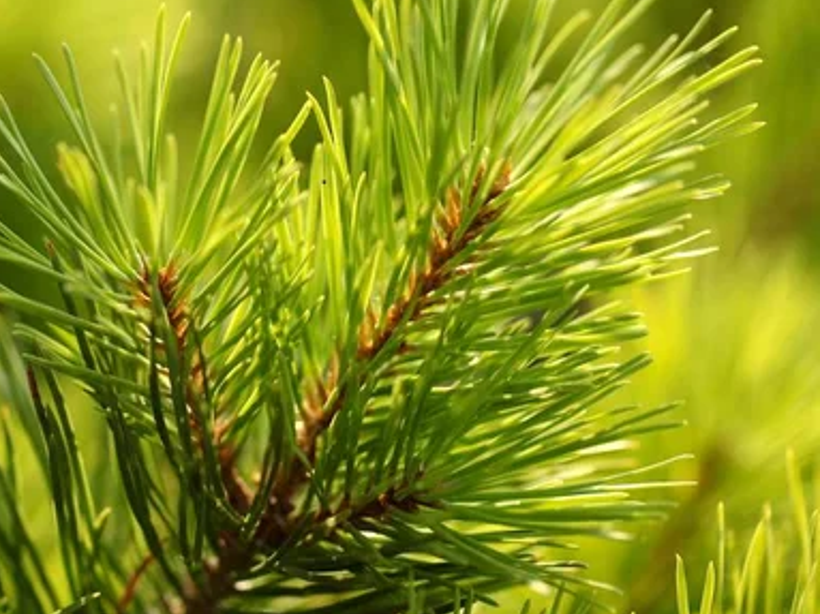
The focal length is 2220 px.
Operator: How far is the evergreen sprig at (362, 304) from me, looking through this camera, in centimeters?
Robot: Maybe 44.9 cm.
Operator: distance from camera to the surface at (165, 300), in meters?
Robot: The depth is 0.445 m.
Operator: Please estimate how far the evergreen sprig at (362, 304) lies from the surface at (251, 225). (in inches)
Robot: ~1.1 in
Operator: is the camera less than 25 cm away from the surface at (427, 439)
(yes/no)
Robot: no
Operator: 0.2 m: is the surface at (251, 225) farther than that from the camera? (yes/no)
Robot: yes
